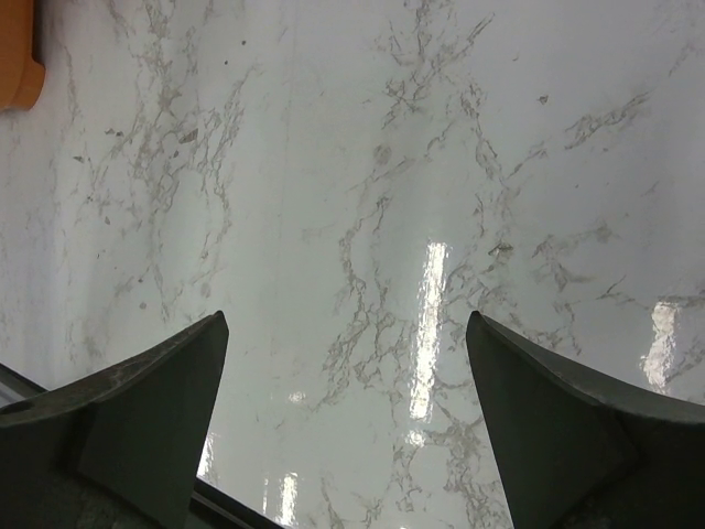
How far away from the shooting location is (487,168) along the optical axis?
0.788 feet

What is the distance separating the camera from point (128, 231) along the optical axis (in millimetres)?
425

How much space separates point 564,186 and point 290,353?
212 millimetres

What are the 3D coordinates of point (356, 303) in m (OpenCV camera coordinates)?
(0.004, 0.025, 0.288)

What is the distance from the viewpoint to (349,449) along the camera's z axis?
0.293 m

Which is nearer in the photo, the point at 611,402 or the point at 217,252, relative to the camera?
the point at 611,402

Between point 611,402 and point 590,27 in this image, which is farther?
point 590,27

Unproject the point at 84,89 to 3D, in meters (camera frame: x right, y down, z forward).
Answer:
(-0.290, -0.192, 0.465)

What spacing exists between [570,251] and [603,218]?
2.2 cm

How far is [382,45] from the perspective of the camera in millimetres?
273

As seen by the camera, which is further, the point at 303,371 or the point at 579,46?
the point at 303,371

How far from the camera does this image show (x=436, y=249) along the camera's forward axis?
25.7 centimetres

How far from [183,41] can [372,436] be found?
14.24 inches

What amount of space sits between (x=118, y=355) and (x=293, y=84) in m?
0.325

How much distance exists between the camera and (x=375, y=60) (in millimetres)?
276

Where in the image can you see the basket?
[17,55]

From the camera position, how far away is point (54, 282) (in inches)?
20.03

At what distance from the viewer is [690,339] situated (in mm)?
194
